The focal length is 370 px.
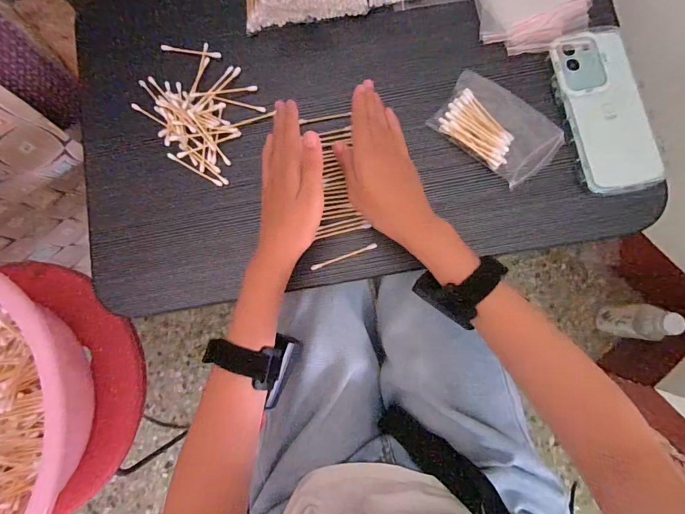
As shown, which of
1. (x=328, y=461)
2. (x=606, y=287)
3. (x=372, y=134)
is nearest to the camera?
(x=372, y=134)

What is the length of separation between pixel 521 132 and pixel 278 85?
0.950 ft

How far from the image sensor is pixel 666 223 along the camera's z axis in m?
0.638

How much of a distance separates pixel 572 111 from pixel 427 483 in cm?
39.8

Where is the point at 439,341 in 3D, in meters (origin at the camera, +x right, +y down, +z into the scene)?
(0.109, 0.096, 0.415)

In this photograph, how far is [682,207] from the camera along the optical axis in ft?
1.988

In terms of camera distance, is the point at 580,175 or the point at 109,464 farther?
the point at 109,464

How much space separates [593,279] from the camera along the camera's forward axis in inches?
31.99

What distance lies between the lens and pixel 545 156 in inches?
14.20

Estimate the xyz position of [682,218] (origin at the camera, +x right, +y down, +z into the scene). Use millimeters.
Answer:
(565, -65, 612)

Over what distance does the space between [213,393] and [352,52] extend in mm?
415

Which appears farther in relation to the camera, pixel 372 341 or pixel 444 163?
pixel 372 341

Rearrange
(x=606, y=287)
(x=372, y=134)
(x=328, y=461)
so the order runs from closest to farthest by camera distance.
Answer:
1. (x=372, y=134)
2. (x=328, y=461)
3. (x=606, y=287)

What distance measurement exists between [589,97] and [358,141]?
232 mm

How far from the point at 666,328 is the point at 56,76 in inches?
39.02

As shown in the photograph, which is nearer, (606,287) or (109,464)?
(109,464)

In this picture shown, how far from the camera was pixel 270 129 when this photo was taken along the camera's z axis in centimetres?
39.6

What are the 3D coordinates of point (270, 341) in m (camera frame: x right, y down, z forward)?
(-0.066, 0.077, 0.338)

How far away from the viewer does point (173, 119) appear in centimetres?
39.7

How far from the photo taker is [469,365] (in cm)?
40.9

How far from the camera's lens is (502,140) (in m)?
0.364

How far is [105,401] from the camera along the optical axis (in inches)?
16.74

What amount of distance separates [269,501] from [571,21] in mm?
593
